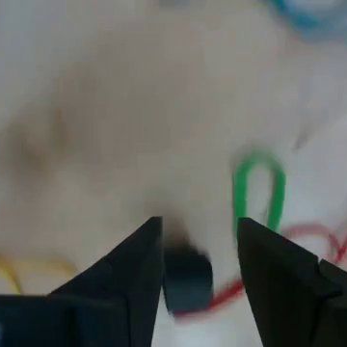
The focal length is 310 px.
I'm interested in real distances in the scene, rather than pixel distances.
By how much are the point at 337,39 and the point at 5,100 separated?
14.4cm

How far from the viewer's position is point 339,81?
15.0 cm

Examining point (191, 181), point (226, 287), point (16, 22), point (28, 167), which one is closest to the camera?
point (16, 22)

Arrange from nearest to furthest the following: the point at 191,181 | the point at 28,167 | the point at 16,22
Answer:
the point at 16,22 < the point at 28,167 < the point at 191,181

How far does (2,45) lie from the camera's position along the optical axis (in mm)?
110

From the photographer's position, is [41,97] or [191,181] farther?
[191,181]

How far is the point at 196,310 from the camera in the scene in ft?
0.501

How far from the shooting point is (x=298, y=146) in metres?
0.159

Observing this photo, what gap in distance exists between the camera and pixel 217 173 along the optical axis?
15.3cm

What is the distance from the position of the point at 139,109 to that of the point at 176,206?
0.052 metres

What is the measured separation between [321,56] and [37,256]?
161 mm

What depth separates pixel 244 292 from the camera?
0.190 meters

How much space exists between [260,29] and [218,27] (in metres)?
0.019

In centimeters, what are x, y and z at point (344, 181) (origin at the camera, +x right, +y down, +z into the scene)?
(9.4, 0.5, 17.5)

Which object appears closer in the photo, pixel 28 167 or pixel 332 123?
pixel 28 167

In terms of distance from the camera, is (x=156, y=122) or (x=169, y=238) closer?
(x=156, y=122)

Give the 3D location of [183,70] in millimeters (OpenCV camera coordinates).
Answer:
(4, -43, 130)

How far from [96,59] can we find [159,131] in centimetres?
3.9

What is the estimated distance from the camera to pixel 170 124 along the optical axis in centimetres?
13.8

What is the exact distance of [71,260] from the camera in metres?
0.151

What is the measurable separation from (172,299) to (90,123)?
0.088 metres

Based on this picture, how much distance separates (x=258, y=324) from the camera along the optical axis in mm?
86

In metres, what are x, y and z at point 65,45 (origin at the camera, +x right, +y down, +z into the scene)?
(-0.041, -0.048, 0.115)
